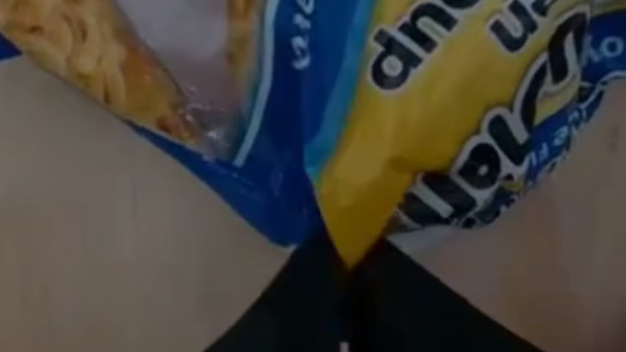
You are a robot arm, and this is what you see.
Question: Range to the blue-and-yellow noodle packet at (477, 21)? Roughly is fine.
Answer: 9 centimetres

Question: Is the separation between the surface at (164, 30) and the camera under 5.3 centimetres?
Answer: No

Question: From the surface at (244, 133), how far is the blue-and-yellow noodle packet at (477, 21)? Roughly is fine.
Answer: 4 centimetres

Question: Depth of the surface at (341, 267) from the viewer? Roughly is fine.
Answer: 9 centimetres

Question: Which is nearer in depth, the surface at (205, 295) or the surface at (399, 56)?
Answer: The surface at (399, 56)

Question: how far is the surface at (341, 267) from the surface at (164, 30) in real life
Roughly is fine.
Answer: 5 centimetres

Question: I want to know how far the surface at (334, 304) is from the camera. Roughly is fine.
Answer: 7 centimetres

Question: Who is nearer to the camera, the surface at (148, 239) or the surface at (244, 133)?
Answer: The surface at (244, 133)

